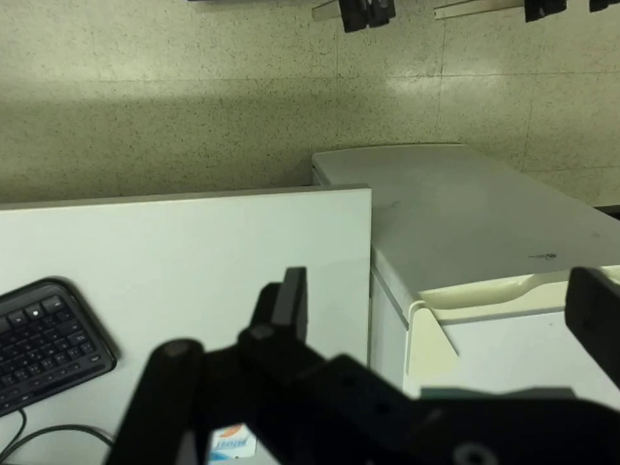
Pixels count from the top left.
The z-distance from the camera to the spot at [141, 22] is 50 inches.
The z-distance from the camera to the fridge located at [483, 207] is 36 inches.
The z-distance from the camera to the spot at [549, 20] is 54 inches.
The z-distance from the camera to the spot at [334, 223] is 29 inches.
